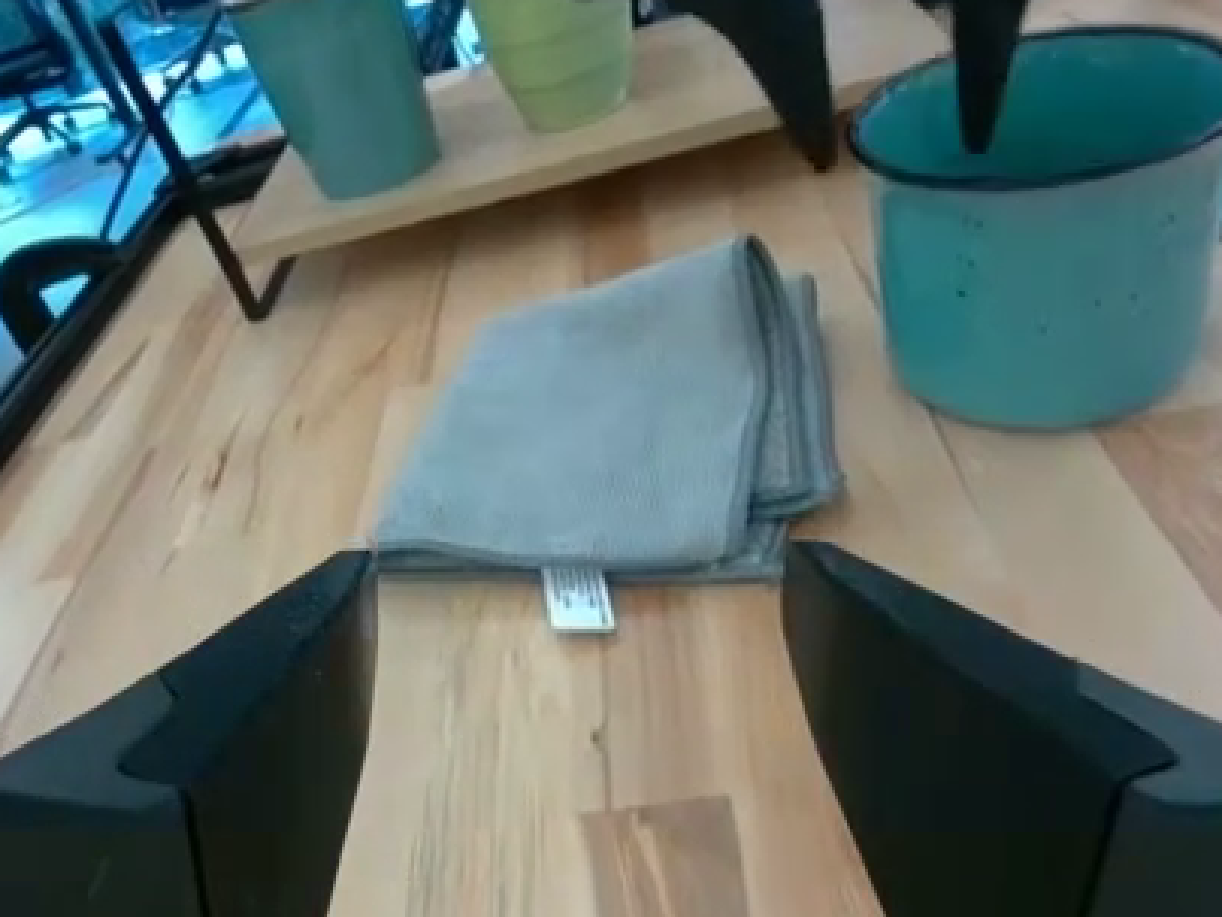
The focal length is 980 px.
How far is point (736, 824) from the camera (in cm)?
24.9
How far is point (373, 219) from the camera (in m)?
0.542
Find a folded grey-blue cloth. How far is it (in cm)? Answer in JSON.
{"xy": [642, 428], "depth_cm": 36.4}
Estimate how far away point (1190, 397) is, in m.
0.314
